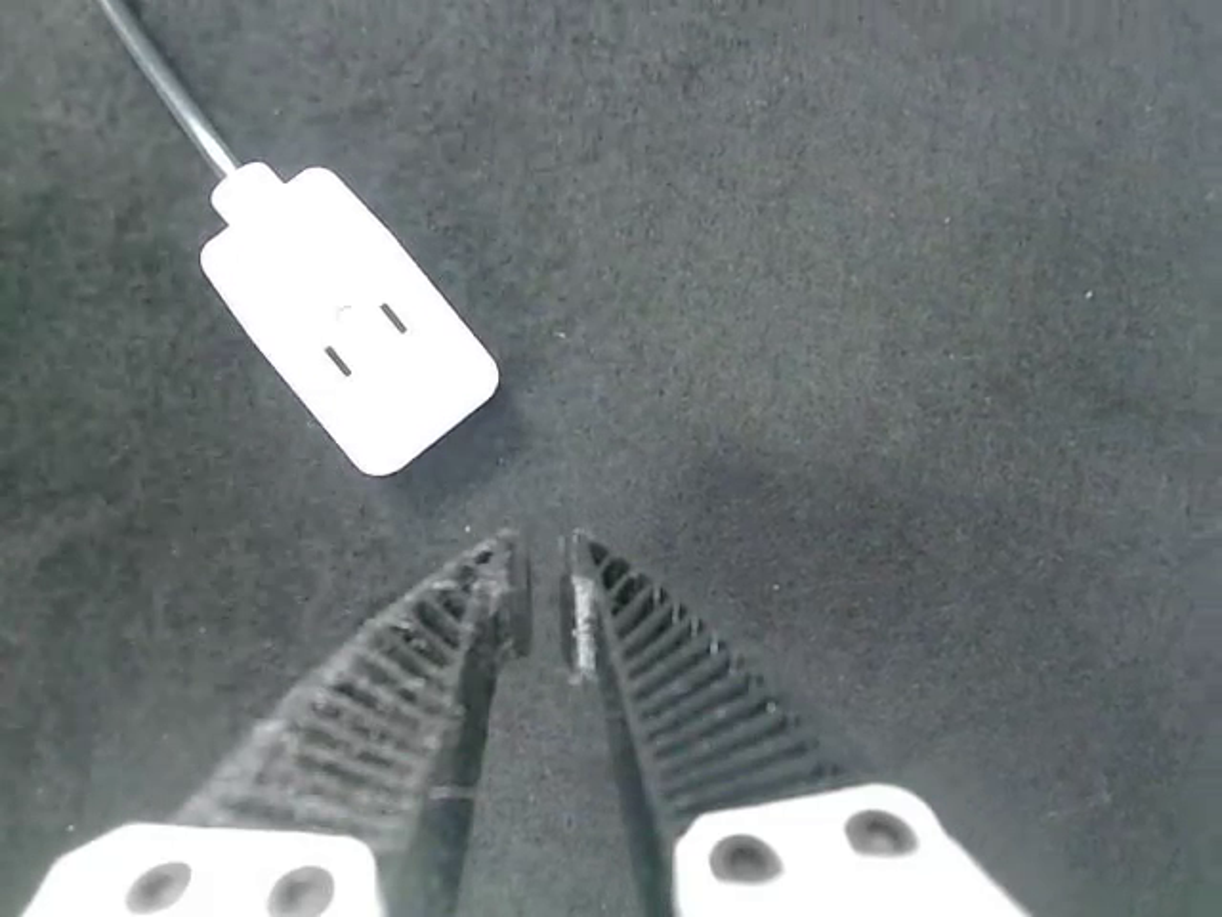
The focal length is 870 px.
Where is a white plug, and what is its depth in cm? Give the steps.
Pixel: (316, 277)
Edges: (230, 174), (442, 435)
Size in pixels = √((442 − 230)² + (435 − 174)²) = 336 px
Real size ≈ 5.8 cm
Depth = focal length × real size / size in pixels = 870 × 5.8 / 336 = 15.0 cm
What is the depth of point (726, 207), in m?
0.179
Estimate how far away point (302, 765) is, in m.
0.089
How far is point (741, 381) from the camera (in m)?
0.180
